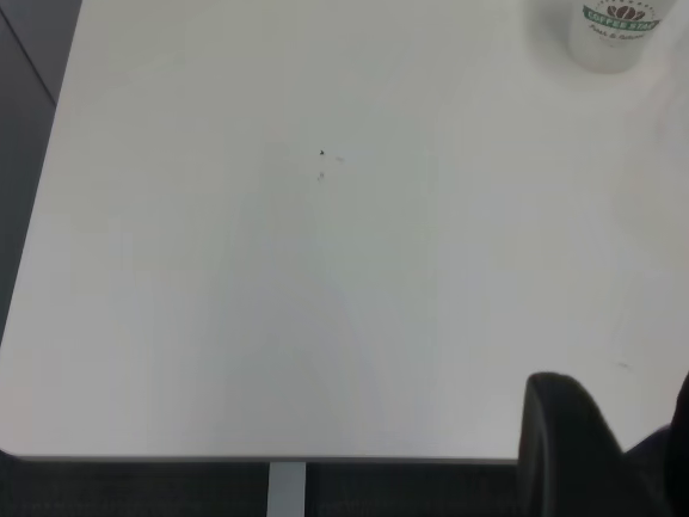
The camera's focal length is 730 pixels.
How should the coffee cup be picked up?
Gently, keeping it upright.
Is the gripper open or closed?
It looks open.
Compare the depth of the spot at (14, 136) and the spot at (305, 401). Which is farther?
The spot at (14, 136).
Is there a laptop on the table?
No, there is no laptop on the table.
How much further away from here is the spot at (537, 84) than the spot at (88, 405) (cm)? A rough figure will do. Write numbers in words.
Eleven centimetres.
What's the camera's distance to the table near (256, 322) (cm)? A rough figure will do. Write numbers in words.
Fifty-two centimetres.
The spot at (494, 297) — depth (cm)? A rough figure will do. Write numbers in words.
Fifty-two centimetres.
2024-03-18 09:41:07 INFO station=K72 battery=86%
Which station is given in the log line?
The station in the log line is K72.
